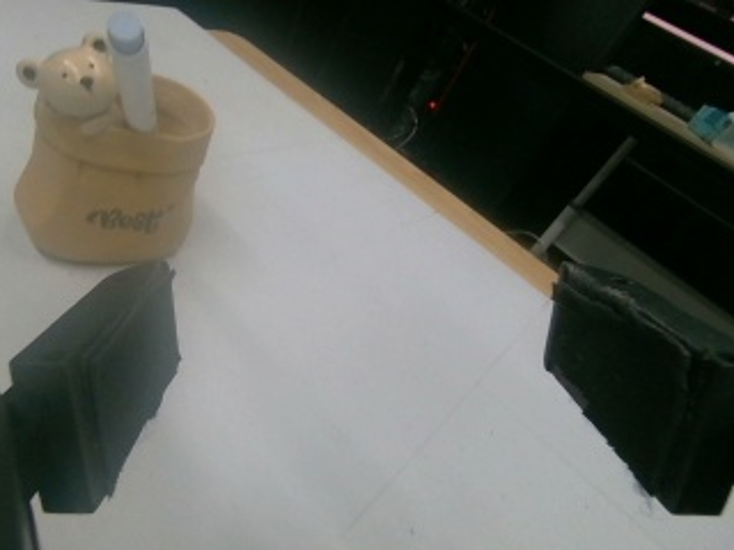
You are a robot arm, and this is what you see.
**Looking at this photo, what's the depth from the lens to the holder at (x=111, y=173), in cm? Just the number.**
20.7

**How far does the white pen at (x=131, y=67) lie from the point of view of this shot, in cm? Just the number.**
17.0

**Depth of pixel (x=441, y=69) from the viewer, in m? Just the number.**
1.918

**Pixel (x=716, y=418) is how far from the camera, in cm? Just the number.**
7.0

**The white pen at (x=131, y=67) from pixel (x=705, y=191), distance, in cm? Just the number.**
160.6

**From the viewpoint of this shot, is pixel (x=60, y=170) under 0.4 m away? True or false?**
True

